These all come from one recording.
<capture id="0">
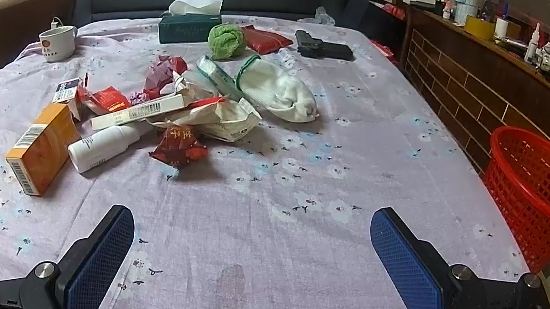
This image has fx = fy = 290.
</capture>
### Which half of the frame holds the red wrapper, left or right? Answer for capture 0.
Left

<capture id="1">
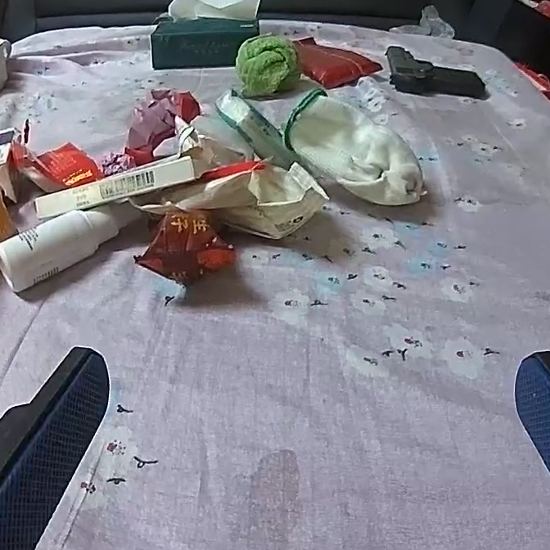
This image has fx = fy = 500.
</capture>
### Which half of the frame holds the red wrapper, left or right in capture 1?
Left

